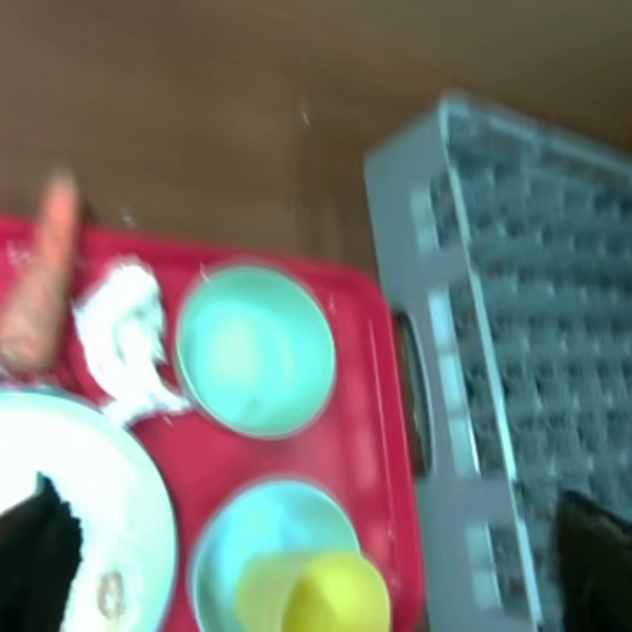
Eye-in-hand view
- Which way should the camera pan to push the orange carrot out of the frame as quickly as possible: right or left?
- Right.
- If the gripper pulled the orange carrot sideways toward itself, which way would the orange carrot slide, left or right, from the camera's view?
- Right.
